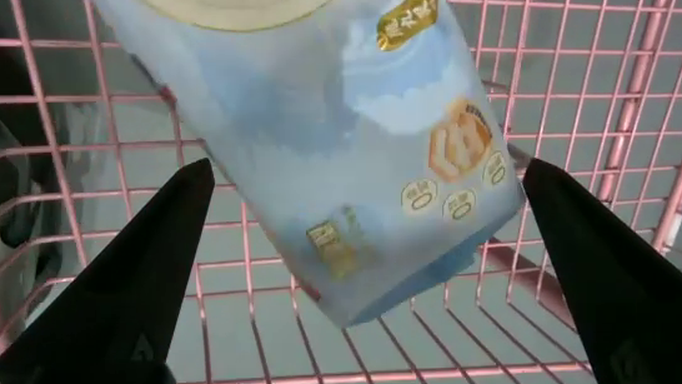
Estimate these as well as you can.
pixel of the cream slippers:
no cream slippers in view
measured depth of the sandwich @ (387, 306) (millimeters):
not in this picture
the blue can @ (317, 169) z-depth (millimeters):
no blue can in view
